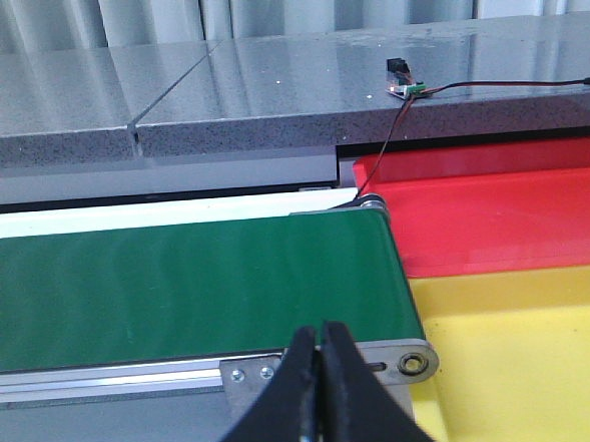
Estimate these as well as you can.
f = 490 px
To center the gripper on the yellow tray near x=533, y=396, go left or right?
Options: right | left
right
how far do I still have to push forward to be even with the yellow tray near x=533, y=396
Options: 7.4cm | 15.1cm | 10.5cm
15.1cm
